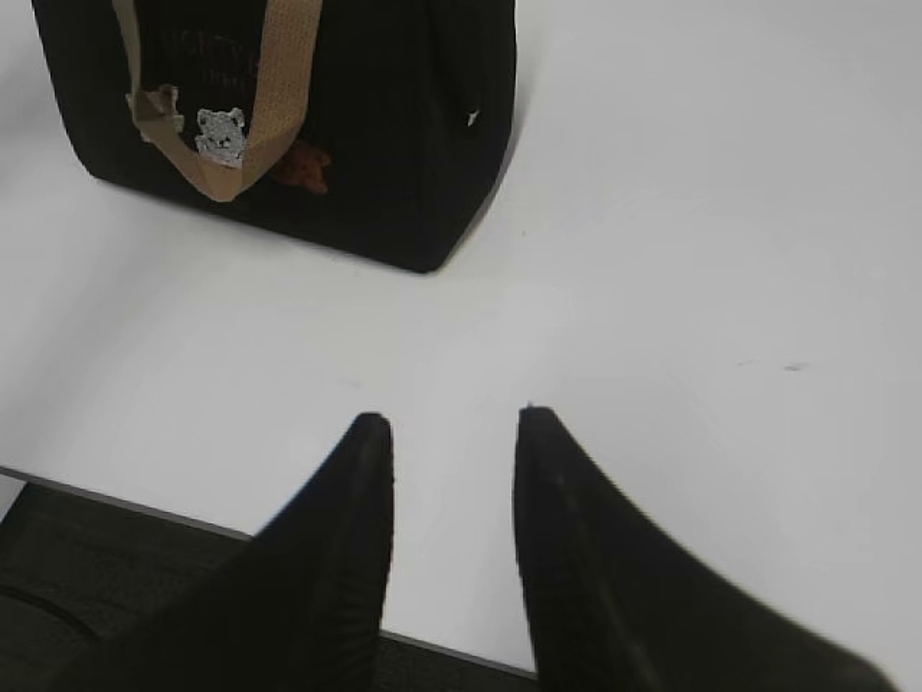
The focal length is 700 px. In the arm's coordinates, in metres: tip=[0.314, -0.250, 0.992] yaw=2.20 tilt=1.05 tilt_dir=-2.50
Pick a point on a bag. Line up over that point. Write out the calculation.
Bag: at (402, 157)
Where the gripper would land: (464, 684)
Error right in the image ≈ -0.026 m
Error up in the image ≈ 0.234 m
Image right, in the arm's axes = (cos(yaw), sin(yaw)) = (cos(2.20), sin(2.20)) = (-0.589, 0.808)
Image up, in the arm's axes = (-sin(yaw), cos(yaw)) = (-0.808, -0.589)
Move = error right × image right + error up × image up = -0.026 × (-0.589, 0.808) + 0.234 × (-0.808, -0.589) = (-0.174, -0.159) m
New position = tip + move = (0.314, -0.250) + (-0.174, -0.159) = (0.140, -0.409) m
Distance to move = √((-0.174)² + (-0.159)²) = 0.236 m
Lined up already (within 0.02 m)? 0.236 ≥ 0.02, so no
